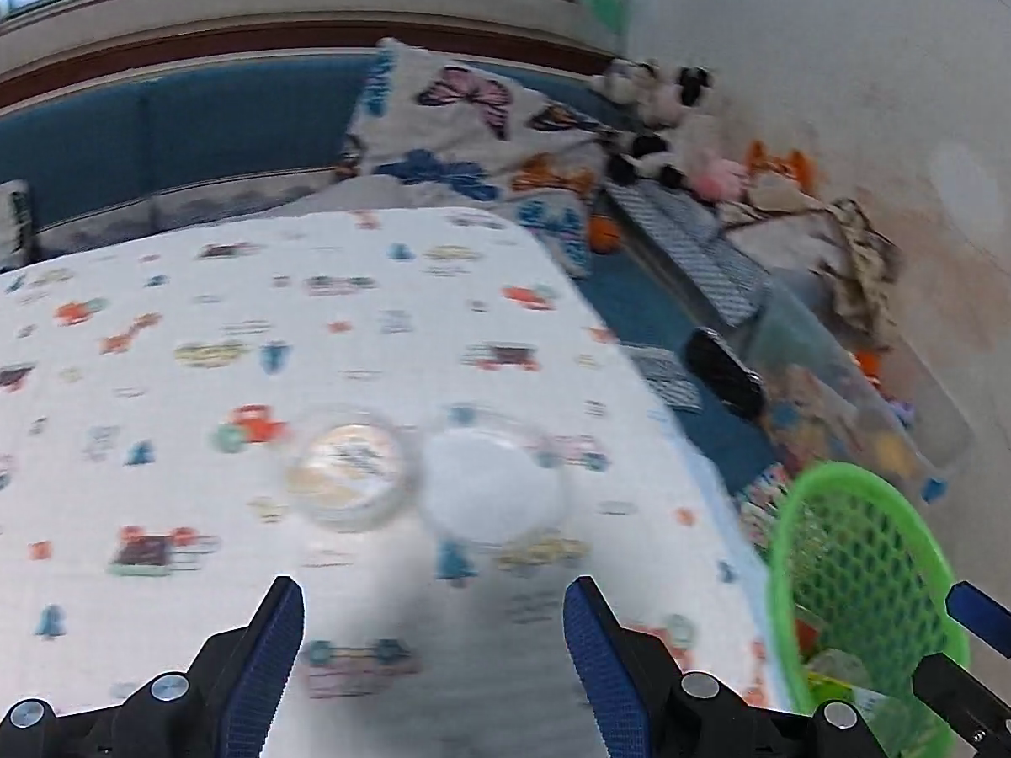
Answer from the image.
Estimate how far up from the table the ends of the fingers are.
10.5 centimeters.
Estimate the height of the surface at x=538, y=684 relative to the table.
0.0 centimeters.
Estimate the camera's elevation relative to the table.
22.9 centimeters.
